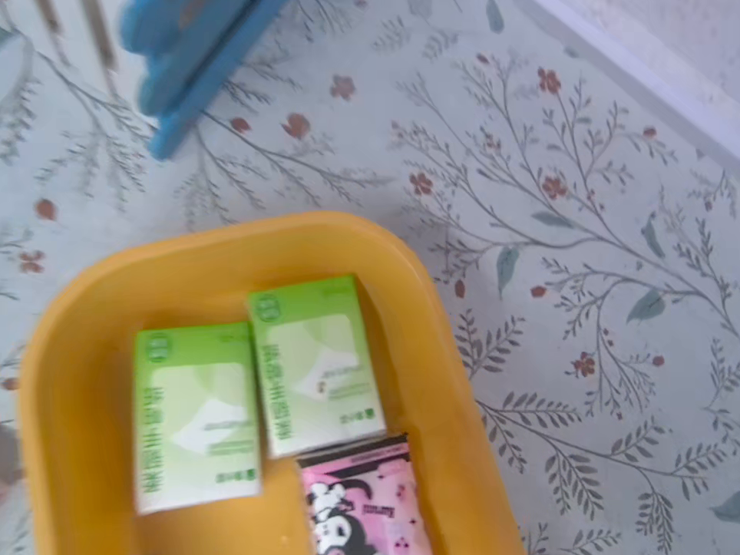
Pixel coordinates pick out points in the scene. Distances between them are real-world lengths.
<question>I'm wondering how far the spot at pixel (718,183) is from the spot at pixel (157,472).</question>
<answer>40.4 centimeters</answer>
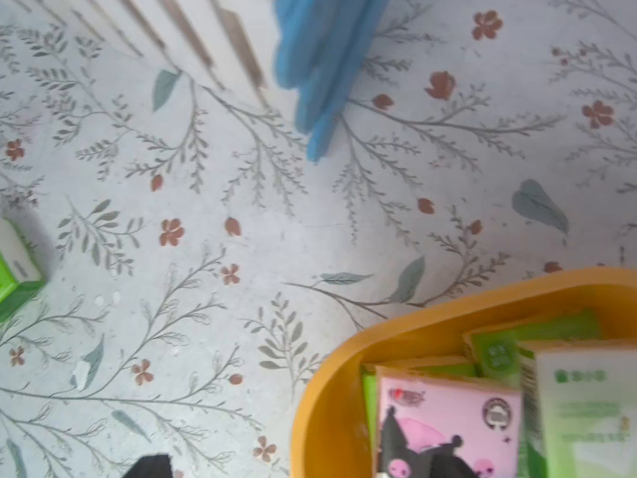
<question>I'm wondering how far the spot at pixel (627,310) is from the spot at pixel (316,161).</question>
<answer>15.9 centimeters</answer>
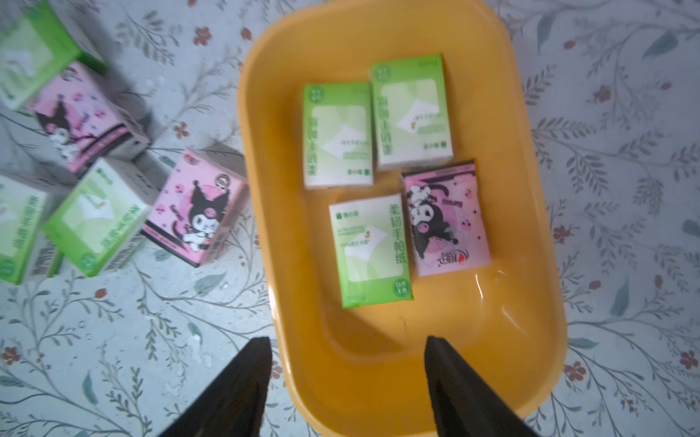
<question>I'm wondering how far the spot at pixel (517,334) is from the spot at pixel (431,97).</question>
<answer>16.9 centimeters</answer>
